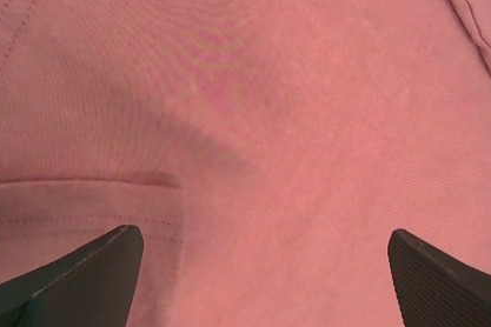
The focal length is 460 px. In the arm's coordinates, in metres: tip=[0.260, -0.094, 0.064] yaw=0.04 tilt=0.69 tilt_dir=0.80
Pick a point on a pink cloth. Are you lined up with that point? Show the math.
Pink cloth: at (272, 82)
Going straight down, the gripper lands at: (200, 184)
Gap right in the image ≈ 0.033 m
Gap up in the image ≈ 0.039 m
Image right, in the arm's axes = (cos(yaw), sin(yaw)) = (cos(0.04), sin(0.04)) = (0.999, 0.040)
Image up, in the arm's axes = (-sin(yaw), cos(yaw)) = (-0.040, 0.999)
Move = gap right × image right + gap up × image up = 0.033 × (0.999, 0.040) + 0.039 × (-0.040, 0.999) = (0.031, 0.040) m
New position = tip + move = (0.260, -0.094) + (0.031, 0.040) = (0.291, -0.054) m
Distance to move = √(0.031² + 0.040²) = 0.051 m
Lined up (within 0.02 m)? 0.051 ≥ 0.02, so no
